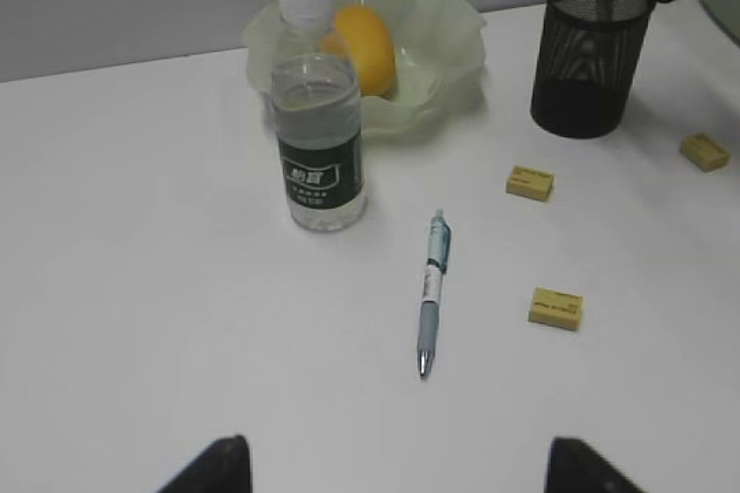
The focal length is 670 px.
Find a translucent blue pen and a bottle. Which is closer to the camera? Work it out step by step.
Translucent blue pen: at (440, 232), depth ≈ 48.9 cm
Bottle: at (315, 83), depth ≈ 41.5 cm
Depths: 41.5 < 48.9
Closer: bottle
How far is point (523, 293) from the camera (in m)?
0.461
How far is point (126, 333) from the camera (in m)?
0.449
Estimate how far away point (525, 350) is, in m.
0.430
